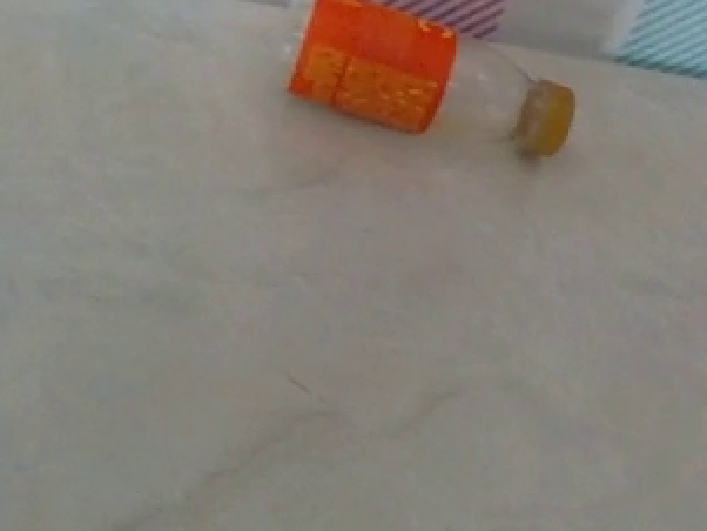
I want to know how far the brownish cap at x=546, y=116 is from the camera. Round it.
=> Roughly 48 cm from the viewpoint.
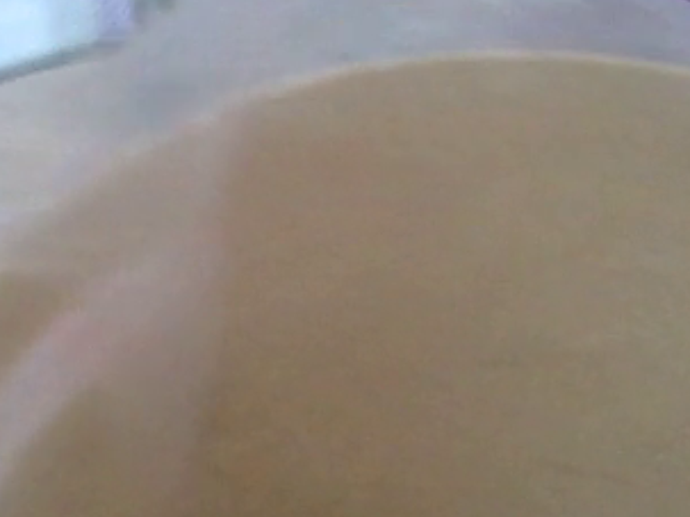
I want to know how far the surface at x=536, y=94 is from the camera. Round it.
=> Roughly 20 cm from the viewpoint.
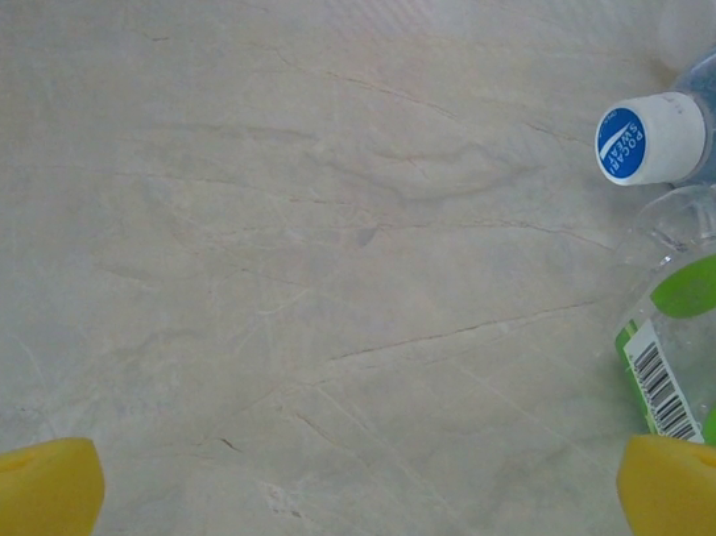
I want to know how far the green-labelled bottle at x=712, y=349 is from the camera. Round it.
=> Roughly 12 cm from the viewpoint.
